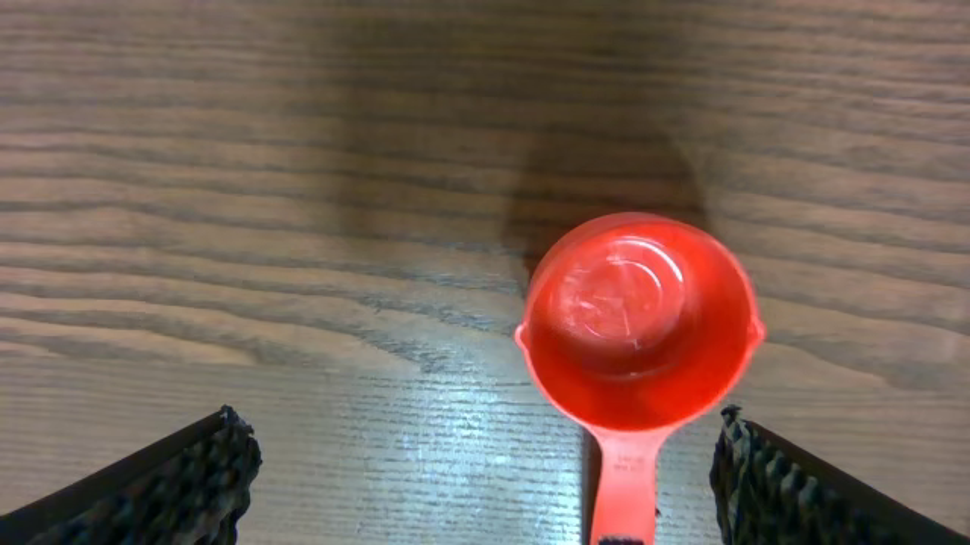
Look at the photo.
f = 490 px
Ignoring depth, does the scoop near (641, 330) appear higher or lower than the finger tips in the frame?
In the frame, the scoop near (641, 330) appears higher than the finger tips.

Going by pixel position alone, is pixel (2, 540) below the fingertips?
Yes.

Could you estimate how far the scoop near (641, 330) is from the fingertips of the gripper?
Measured at the fingertips, my distance to the scoop near (641, 330) is 86 millimeters.

